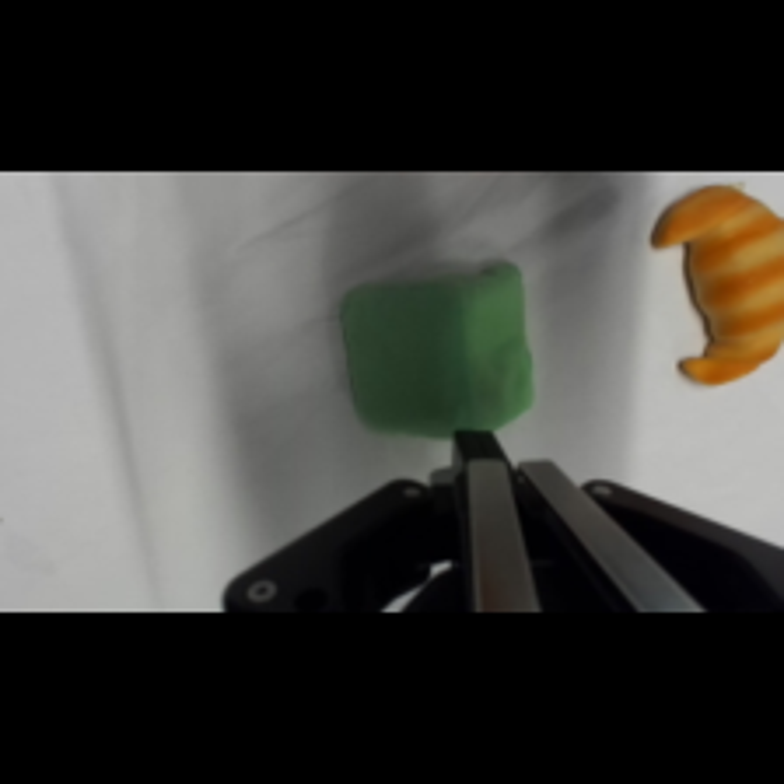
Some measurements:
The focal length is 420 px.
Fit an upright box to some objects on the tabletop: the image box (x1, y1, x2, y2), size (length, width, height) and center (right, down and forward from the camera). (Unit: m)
green cube: [343, 262, 532, 438]; [0.098, 0.077, 0.041]; [0.027, -0.020, 0.220] m

